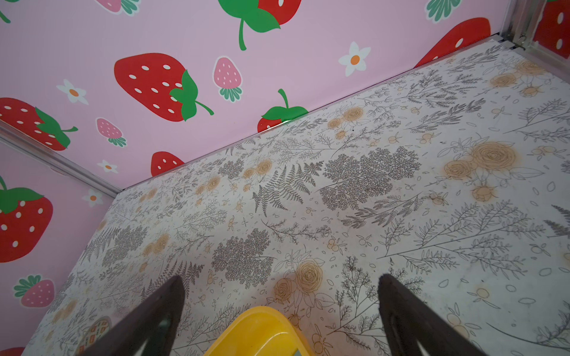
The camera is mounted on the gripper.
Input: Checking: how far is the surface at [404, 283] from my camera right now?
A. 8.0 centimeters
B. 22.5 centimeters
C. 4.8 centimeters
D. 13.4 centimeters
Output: B
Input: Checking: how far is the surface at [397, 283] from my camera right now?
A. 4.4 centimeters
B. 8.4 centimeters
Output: B
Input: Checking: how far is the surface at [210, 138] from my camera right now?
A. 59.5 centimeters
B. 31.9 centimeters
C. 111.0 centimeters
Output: A
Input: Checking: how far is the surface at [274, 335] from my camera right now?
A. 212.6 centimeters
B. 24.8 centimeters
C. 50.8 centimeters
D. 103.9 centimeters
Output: B
